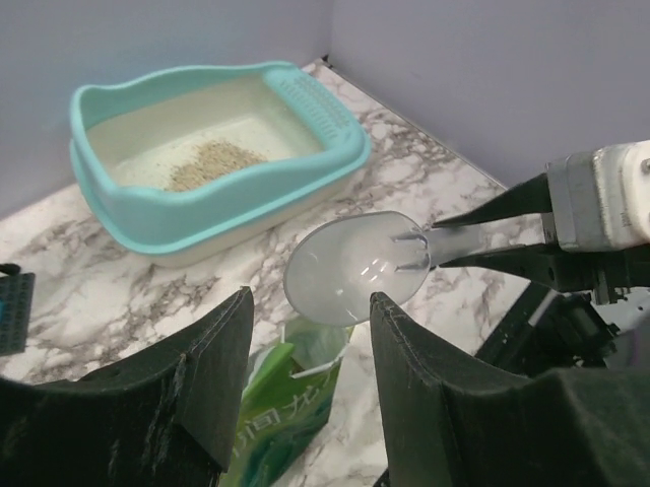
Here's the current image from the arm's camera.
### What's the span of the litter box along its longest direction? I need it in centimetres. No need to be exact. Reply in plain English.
close to 47 cm

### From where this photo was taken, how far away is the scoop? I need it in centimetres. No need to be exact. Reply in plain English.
The scoop sits about 25 cm away.

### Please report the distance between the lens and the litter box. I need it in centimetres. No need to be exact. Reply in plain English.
It's about 82 cm away.

